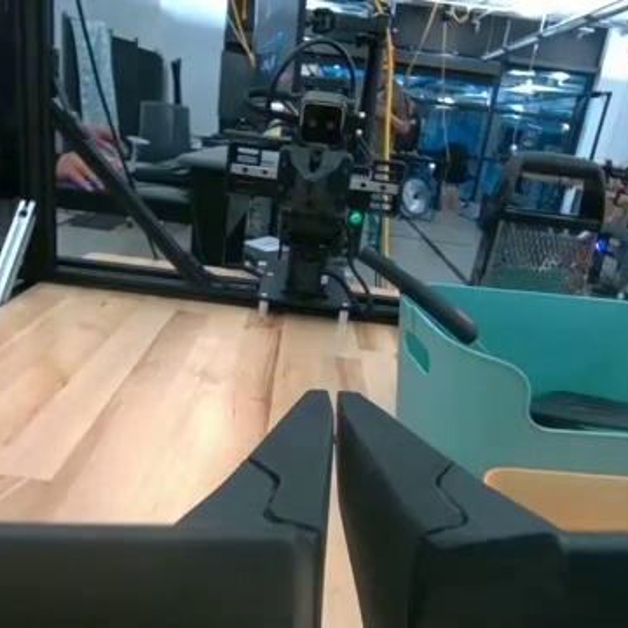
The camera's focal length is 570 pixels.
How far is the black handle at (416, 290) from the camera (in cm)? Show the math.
Real size ≈ 11.6 cm
Edge pixels: (365, 248), (474, 337)
Apparent size = √((474 - 365)² + (337 - 248)²) = 141 px
Depth = focal length × real size / apparent size = 570 × 11.6 / 141 = 46.9 cm
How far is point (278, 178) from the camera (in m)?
0.573
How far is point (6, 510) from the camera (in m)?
0.348
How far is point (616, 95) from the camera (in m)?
5.247
